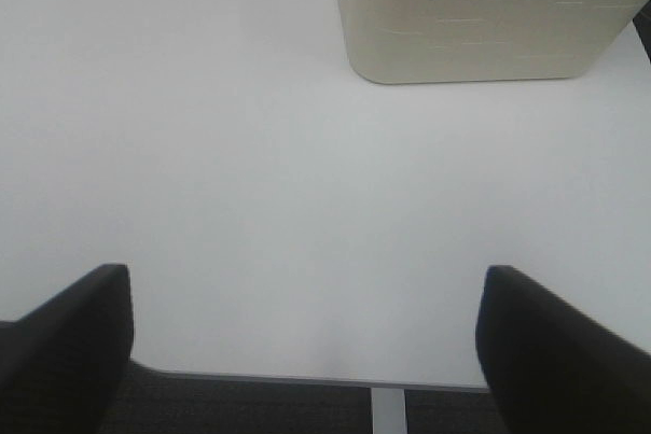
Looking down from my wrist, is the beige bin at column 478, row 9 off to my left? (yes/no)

no

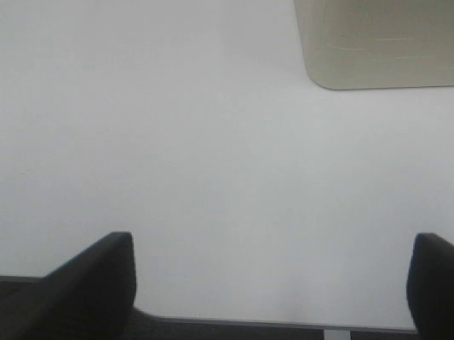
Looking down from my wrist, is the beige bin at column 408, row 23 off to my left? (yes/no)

no

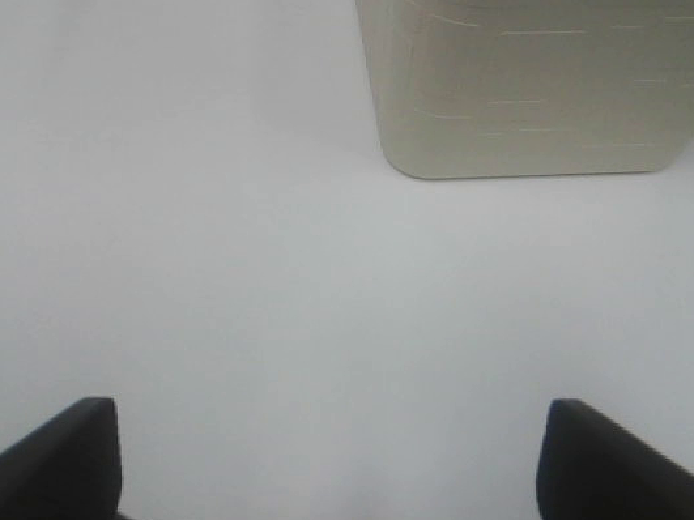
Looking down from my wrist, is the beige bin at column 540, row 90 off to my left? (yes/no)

no

